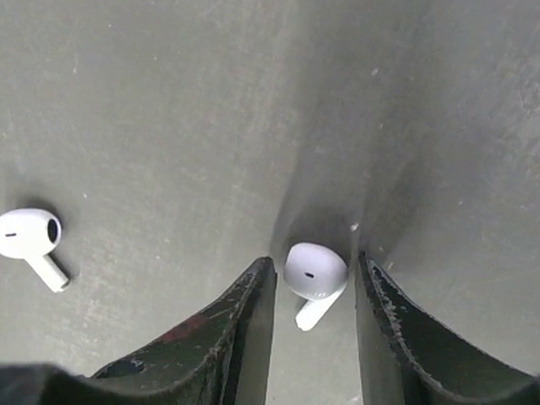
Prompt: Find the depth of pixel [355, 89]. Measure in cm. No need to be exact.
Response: 13 centimeters

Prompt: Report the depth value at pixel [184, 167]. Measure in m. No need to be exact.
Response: 0.15 meters

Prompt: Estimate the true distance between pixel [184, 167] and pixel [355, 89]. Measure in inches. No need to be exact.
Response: 2 inches

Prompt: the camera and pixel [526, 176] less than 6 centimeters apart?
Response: no

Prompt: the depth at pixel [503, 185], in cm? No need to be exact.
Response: 13 centimeters

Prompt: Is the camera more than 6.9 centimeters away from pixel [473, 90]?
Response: yes

